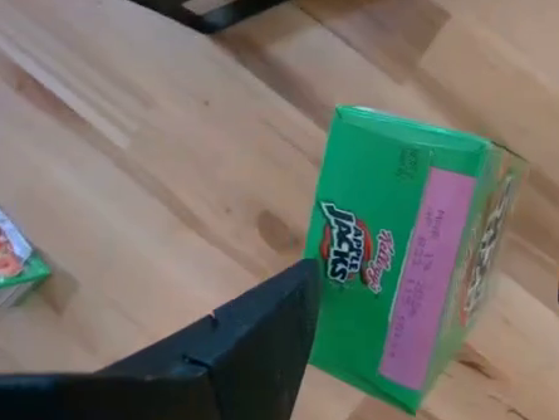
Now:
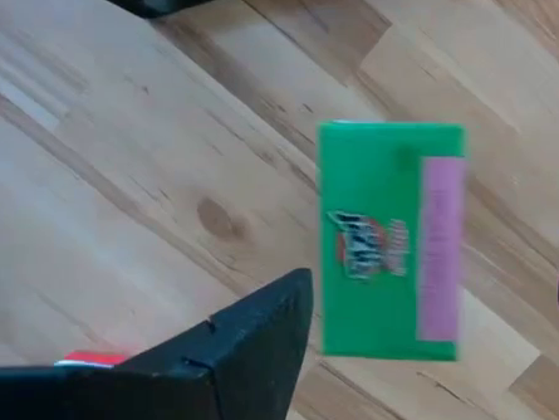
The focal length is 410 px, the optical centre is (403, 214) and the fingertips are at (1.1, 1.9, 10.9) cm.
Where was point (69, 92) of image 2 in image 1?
[139, 110]
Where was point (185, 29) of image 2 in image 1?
[243, 41]
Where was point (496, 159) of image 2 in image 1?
out of view
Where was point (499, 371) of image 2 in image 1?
out of view
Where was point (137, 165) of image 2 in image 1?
[200, 179]
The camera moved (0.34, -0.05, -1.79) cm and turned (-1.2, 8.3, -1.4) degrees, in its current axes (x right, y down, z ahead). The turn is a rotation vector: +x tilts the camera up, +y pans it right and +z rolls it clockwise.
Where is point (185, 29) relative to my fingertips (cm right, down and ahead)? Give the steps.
Same point in image 1: (243, 41)
Lens distortion: small
Corrected for the turn = (243, 41) rotated by (1.2, -8.3, 1.4) degrees = (173, 13)
Shift in y = 13 - 29 = -16 px
Pixels from centre = 13 - 214 = -201 px
Depth = (focal length * move down - pixels from centre * move ahead) / shift = (410 * (-0.05) - (-201) * (-1.79)) / (-16) = (-20.5 - 359.79) / (-16) = -380.29 / (-16) = 23.8 cm
Right of the camera: about -12.8 cm
Down from the camera: about -10.8 cm
Offset = (right, down, depth) - fingertips = (-12.8, -10.8, 23.8) - (1.1, 1.9, 10.9) = (-13.9, -12.7, 12.9) cm
Between the fingers? no
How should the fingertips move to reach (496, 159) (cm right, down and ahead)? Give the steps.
Same point in image 1: out of view, so can't triangulate
Estimated depth: about 23.3 cm
Right of the camera = (x - centre x) * depth / focal length = (496 - 403) * 23.3 / 410 = 5.3 cm
Down from the camera = (y - centre y) * depth / focal length = (159 - 214) * 23.3 / 410 = -3.1 cm
Offset = (right, down, depth) - fingertips = (5.3, -3.1, 23.3) - (1.1, 1.9, 10.9) = (4.2, -5.0, 12.4) cm
Between the fingers? no
